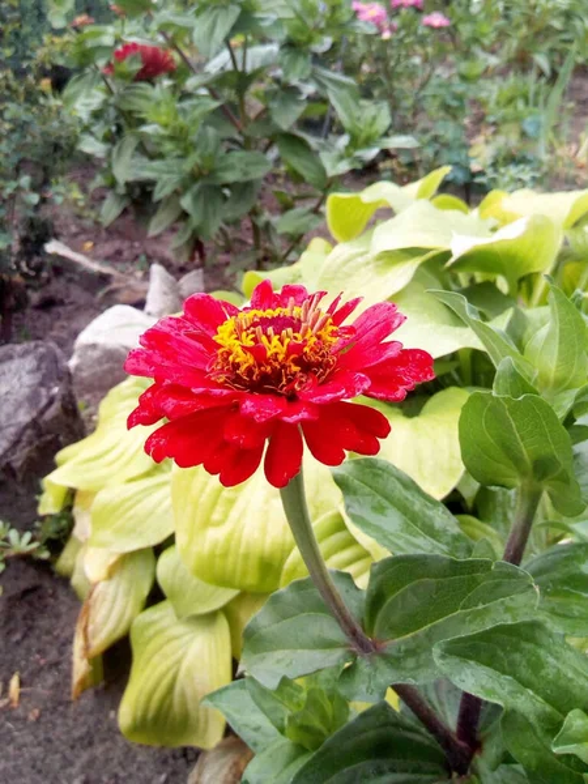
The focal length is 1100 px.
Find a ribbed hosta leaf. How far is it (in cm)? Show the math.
Pixel: (175, 678)
Opposite edges: (163, 745), (186, 618)
Size in pixels = sqrt((186 - 163)**2 + (745 - 618)**2) = 129 px
True size ~ 6.7 cm
Distance from the camera = focal length * true size / size in pixels = 1100 * 6.7 / 129 = 57.1 cm
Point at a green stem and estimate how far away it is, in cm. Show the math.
Pixel: (353, 625)
Opposite edges: (280, 491), (460, 771)
Size in pixels = sqrt((460 - 280)**2 + (771 - 491)**2) = 333 px
True size ~ 10.6 cm
Distance from the camera = focal length * true size / size in pixels = 1100 * 10.6 / 333 = 35.0 cm
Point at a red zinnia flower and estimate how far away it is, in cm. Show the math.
Pixel: (269, 380)
Opposite edges: (139, 401), (431, 362)
Size in pixels = sqrt((431 - 139)**2 + (401 - 362)**2) = 295 px
True size ~ 8.5 cm
Distance from the camera = focal length * true size / size in pixels = 1100 * 8.5 / 295 = 31.7 cm
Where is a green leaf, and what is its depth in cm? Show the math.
Pixel: (431, 614)
Opposite edges: (343, 673), (516, 567)
Size in pixels = sqrt((516 - 343)**2 + (673 - 567)**2) = 203 px
True size ~ 6.4 cm
Distance from the camera = focal length * true size / size in pixels = 1100 * 6.4 / 203 = 34.7 cm
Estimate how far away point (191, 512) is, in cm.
54.9
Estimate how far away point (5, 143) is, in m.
0.80
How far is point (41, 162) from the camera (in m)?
0.84
